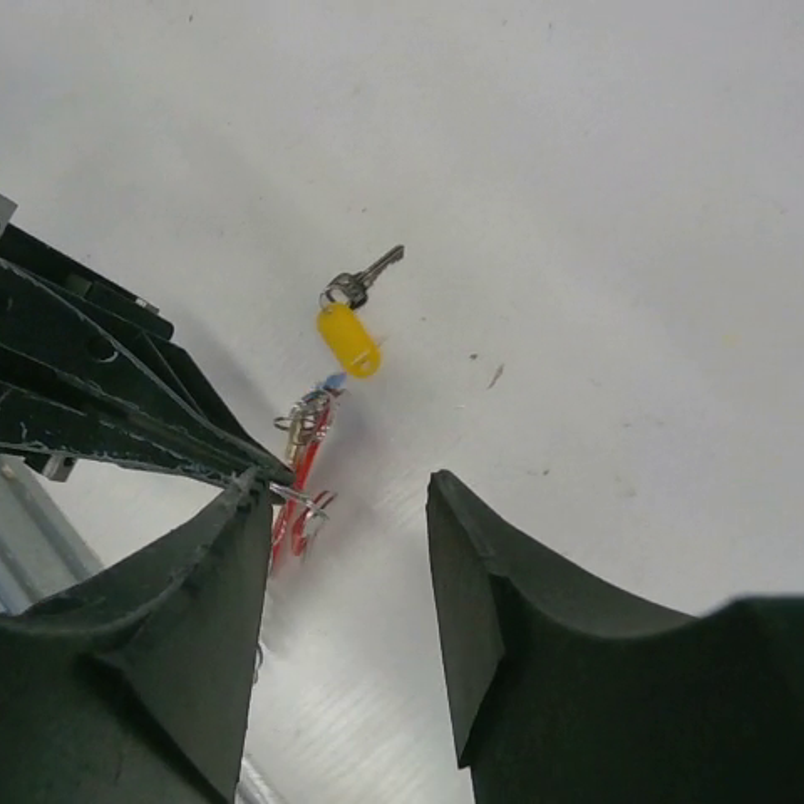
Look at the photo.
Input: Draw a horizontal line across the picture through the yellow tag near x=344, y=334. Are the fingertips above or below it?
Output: below
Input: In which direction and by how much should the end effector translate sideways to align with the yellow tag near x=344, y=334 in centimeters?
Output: left 0.6
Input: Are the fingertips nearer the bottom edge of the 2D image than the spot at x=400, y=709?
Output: no
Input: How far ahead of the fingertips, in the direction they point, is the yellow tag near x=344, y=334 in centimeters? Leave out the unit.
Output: 18.3
